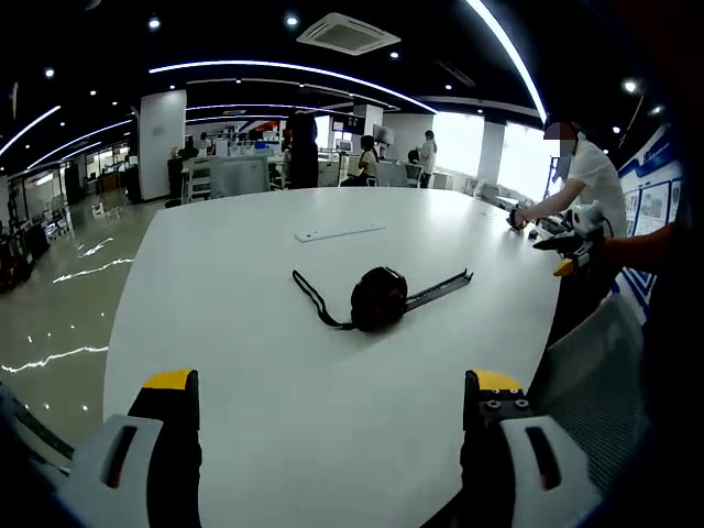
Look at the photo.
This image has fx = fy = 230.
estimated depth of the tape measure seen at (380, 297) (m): 0.31
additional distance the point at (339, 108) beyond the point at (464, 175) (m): 1.48
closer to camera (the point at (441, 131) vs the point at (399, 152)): point at (441, 131)
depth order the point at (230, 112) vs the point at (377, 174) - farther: point at (230, 112)
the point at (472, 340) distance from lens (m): 0.33
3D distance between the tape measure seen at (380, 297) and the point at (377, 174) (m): 1.54
